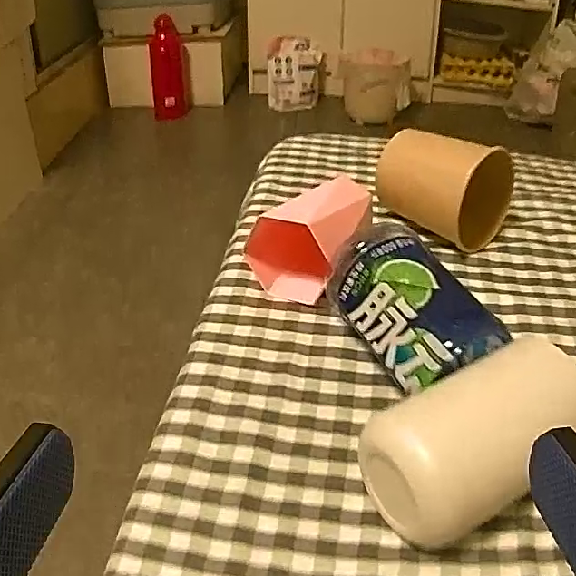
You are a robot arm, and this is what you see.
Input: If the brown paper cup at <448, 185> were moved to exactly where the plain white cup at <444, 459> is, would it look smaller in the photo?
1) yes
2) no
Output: 2
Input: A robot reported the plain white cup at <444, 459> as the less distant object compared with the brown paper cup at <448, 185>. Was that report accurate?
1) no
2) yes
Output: 2
